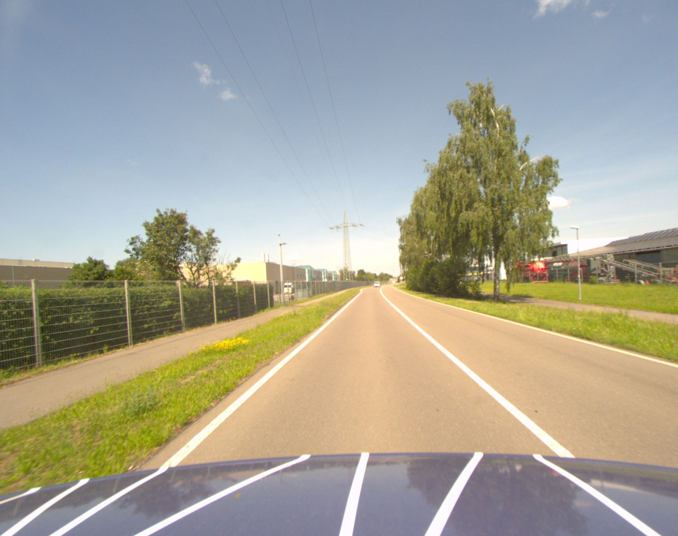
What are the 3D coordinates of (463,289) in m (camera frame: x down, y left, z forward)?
(2.01, -11.62, 30.20)

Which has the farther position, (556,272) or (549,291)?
(556,272)

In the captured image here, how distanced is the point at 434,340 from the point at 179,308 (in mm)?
10069

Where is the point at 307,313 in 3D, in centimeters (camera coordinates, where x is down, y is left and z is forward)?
(229, 148, 1656)

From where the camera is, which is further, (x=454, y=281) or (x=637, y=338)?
(x=454, y=281)

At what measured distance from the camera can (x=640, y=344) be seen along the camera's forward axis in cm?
656

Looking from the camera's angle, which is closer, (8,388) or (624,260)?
(8,388)

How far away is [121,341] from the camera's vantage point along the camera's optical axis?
424 inches

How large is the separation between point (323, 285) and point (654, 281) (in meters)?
34.1

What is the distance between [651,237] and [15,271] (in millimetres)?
119610

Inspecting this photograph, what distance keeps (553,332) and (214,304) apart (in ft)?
43.3

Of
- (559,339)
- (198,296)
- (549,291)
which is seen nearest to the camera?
(559,339)

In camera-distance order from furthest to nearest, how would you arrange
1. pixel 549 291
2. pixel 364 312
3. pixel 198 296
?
pixel 549 291 > pixel 364 312 > pixel 198 296

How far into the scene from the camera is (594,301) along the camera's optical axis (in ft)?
67.5

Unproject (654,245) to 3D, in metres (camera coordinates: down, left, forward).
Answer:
(-2.36, -32.63, 32.20)

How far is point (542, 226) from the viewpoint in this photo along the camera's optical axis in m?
19.6

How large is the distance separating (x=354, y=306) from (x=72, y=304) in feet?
52.5

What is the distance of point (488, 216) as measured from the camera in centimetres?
2023

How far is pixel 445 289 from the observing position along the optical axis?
103 ft

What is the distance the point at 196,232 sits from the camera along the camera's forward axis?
1526cm

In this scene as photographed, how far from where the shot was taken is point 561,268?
41138 mm

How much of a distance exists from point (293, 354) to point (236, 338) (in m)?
3.69

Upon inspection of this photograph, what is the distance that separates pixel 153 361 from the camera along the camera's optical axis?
27.8 ft
